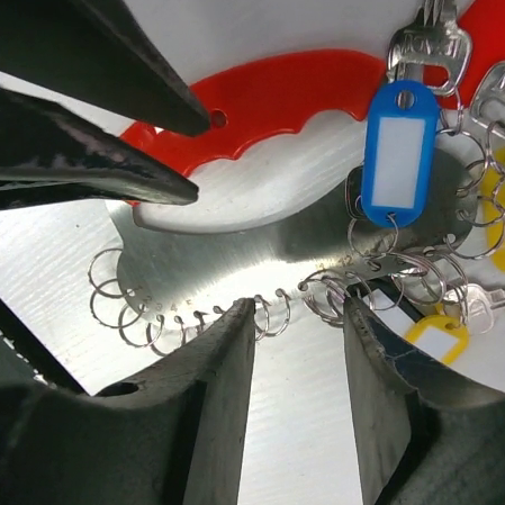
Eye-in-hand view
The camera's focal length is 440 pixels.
If the photo were rotated 180 degrees, would the yellow tag at (438,335) be to the right or left of the red plastic handle at (261,99)? Format: JSON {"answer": "left"}
In a NumPy image array indexed as img[row, col] with row 0 at the top, is the row index of the blue-tagged key at (403,114) smaller than that of the yellow tag at (438,335)? Format: JSON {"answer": "yes"}
A sideways reach starts at the red plastic handle at (261,99) and ends at the yellow tag at (438,335). Which image direction is that, right or left? Format: JSON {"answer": "right"}
If this photo were printed and then turned round through a half circle, which side would the blue-tagged key at (403,114) be on, left or right? Format: JSON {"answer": "left"}
Would you be wrong to say the blue-tagged key at (403,114) is in neither the centre nor the right of the picture? Format: JSON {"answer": "yes"}
